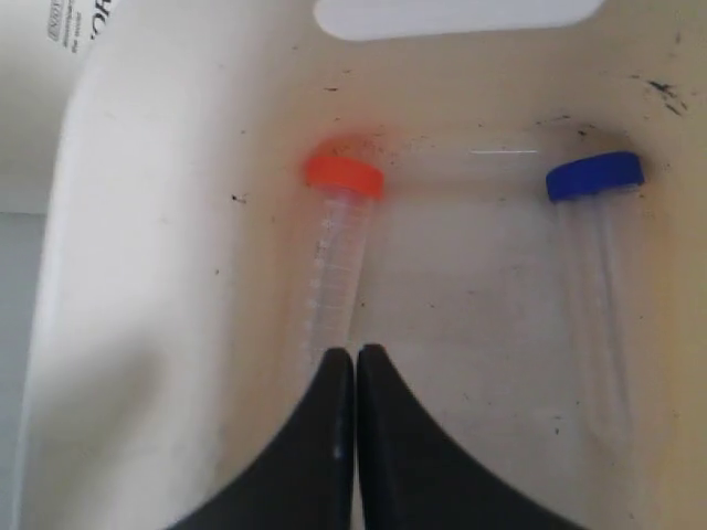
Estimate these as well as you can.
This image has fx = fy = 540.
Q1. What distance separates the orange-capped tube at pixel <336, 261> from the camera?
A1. 253 mm.

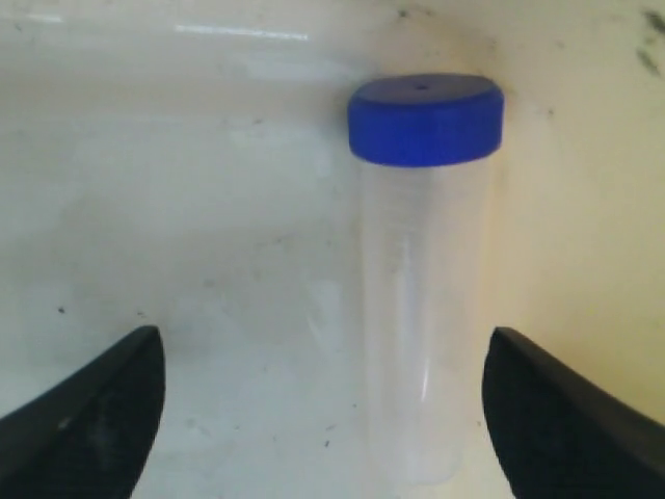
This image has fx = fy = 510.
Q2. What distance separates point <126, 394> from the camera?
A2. 96 mm.

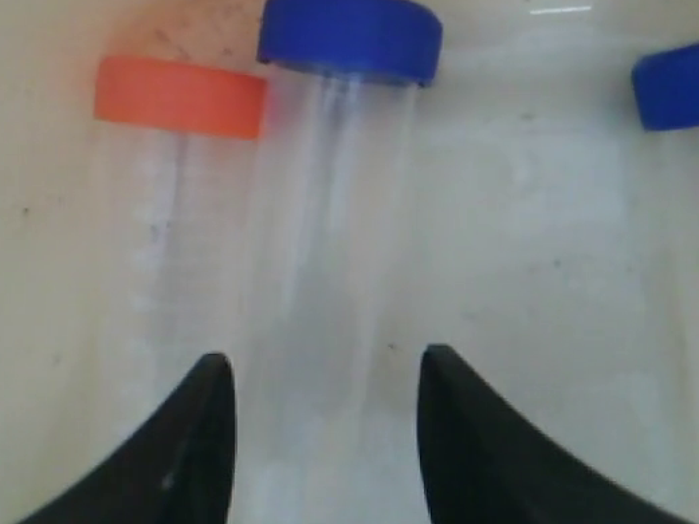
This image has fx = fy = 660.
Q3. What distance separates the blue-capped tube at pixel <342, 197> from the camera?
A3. 141 mm.

